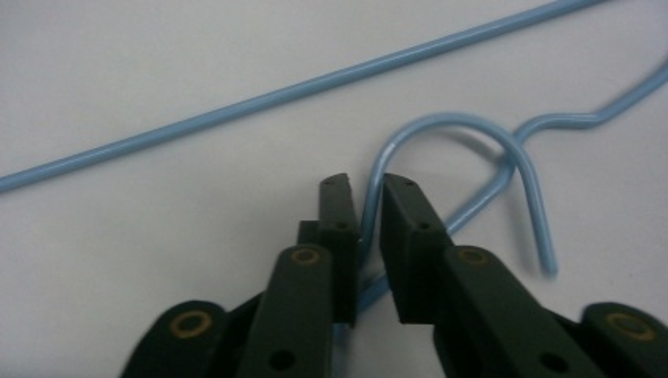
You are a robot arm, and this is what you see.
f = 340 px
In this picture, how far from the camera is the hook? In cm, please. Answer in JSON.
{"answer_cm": 11.1}
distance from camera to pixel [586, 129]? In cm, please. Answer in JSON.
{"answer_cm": 10.9}
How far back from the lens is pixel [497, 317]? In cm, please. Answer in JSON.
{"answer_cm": 5.1}
